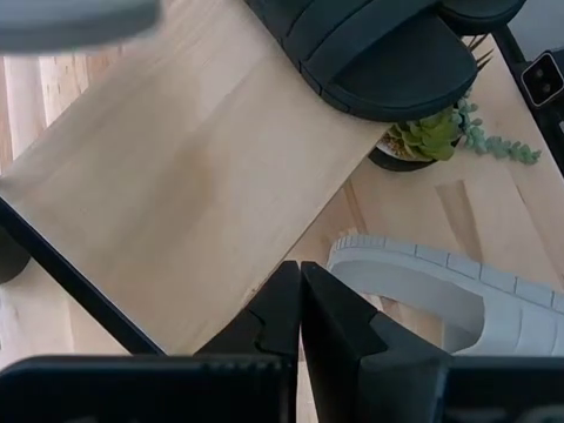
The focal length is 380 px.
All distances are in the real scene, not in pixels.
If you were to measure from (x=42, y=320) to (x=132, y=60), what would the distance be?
0.933ft

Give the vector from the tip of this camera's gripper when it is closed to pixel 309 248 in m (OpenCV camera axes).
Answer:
(0.022, 0.019, 0.291)

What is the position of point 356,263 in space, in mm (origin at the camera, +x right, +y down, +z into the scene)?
(65, 46, 333)

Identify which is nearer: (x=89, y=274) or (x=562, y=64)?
(x=89, y=274)

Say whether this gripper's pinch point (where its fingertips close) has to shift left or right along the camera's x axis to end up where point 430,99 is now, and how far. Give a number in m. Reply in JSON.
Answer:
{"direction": "right", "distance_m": 0.084}

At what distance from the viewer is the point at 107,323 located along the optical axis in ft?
0.670

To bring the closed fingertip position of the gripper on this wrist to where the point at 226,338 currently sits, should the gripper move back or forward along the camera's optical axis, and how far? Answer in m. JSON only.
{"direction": "back", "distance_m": 0.048}

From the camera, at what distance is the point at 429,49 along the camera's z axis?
0.235m

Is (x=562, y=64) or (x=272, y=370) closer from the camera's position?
(x=272, y=370)

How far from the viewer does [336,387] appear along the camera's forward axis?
69 mm

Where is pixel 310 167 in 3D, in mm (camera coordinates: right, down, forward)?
(20, -31, 267)

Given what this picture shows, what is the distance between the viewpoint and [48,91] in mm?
454

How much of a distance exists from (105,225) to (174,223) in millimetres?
49

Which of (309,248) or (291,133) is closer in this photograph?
(291,133)

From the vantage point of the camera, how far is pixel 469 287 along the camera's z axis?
29.9 cm

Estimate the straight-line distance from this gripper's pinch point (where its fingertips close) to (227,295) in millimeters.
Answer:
146

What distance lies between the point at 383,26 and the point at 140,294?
225 millimetres

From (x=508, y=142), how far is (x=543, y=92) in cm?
6.3

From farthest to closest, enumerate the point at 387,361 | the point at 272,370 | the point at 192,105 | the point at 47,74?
the point at 47,74 → the point at 192,105 → the point at 387,361 → the point at 272,370

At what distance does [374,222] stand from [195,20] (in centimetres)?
25.6

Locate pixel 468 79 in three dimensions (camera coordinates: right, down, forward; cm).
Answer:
(11.2, -8.0, 23.2)

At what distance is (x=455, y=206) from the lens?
40.9 cm

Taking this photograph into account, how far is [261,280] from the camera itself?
0.247 meters

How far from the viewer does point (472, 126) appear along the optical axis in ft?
1.313

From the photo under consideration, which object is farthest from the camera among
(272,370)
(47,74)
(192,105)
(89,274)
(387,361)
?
(47,74)

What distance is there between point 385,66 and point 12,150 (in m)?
0.431

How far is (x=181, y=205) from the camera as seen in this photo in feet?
0.861
